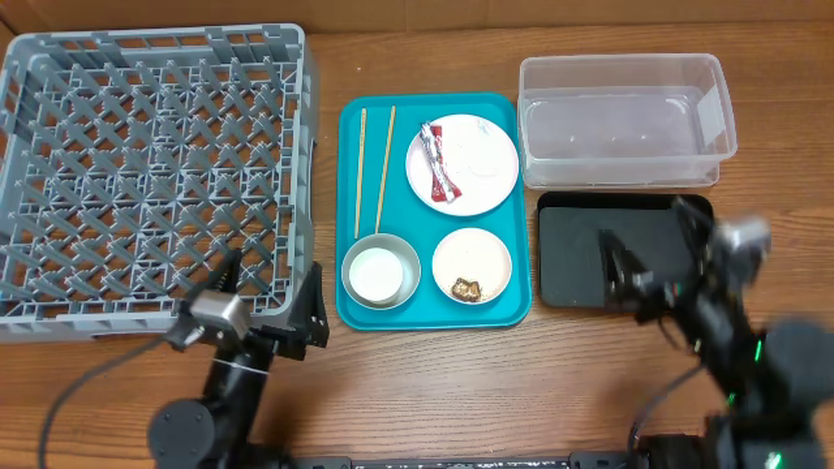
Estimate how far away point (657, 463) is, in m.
0.675
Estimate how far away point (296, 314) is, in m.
0.577
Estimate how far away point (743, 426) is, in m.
0.510
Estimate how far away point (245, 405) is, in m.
0.577
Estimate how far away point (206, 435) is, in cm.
49.4
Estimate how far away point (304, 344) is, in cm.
62.4
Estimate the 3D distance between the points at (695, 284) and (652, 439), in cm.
25.2
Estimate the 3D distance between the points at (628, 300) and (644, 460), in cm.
25.1
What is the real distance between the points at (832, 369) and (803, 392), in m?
0.031
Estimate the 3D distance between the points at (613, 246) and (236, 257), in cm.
39.6
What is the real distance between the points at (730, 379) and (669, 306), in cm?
8.0
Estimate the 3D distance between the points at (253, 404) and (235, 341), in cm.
6.5
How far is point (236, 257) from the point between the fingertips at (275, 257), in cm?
4.9
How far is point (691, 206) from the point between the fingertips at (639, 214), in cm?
5.2
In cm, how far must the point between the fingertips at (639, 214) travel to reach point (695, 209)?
5.5
